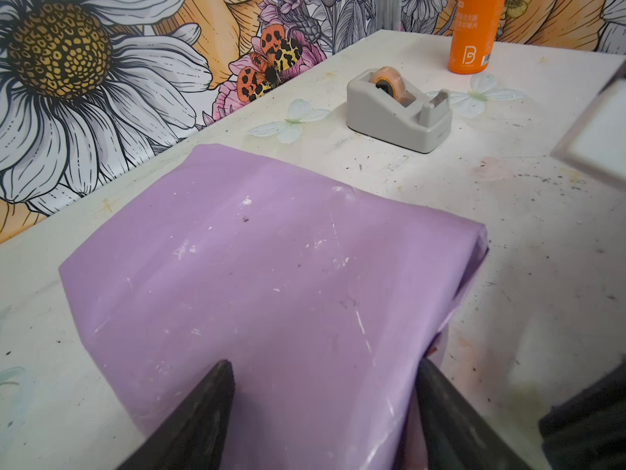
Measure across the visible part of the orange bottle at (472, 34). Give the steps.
True span: about 5.3 cm
Edges: (453, 31), (494, 39)
Span in the image = sqrt((494 - 453)^2 + (39 - 31)^2) = 42 px
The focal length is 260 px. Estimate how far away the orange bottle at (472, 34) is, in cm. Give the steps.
Distance = focal length * true span / span in the image = 260 * 5.3 / 42 = 32.8 cm
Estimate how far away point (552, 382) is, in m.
0.143
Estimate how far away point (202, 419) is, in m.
0.070
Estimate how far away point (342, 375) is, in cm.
8.7
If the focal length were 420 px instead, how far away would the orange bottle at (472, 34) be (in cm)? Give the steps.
Distance = focal length * true span / span in the image = 420 * 5.3 / 42 = 53.0 cm
